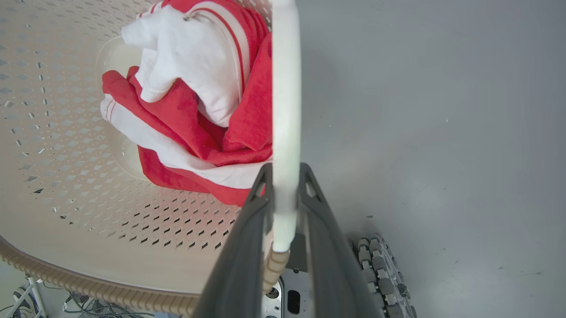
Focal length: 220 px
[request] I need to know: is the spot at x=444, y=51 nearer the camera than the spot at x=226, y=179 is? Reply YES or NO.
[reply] NO.
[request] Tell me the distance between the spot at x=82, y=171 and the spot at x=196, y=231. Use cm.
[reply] 16.3 cm.
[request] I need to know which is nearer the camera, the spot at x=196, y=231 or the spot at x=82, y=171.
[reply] The spot at x=196, y=231.
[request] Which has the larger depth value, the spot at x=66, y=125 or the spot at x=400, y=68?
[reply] The spot at x=400, y=68.
